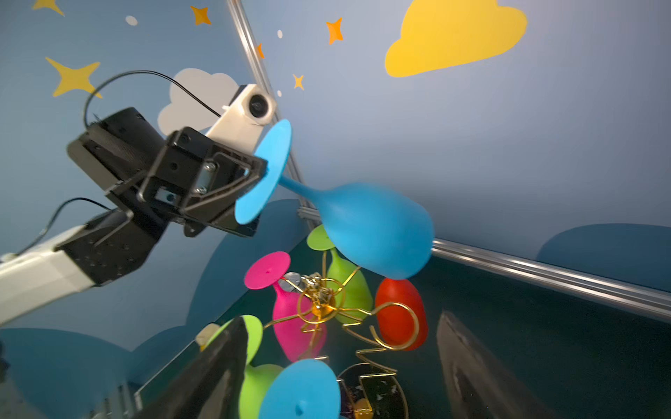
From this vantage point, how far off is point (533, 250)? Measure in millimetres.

532 millimeters

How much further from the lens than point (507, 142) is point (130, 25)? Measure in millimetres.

124 millimeters

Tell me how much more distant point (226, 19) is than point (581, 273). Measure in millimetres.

276 millimeters

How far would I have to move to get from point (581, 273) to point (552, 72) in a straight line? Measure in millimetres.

371 millimeters

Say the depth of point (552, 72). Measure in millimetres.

378 millimeters

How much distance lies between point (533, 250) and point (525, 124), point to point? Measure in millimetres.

277 millimeters

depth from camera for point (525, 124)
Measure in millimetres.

433 millimeters

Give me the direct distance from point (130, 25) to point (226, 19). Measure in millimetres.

257 millimeters

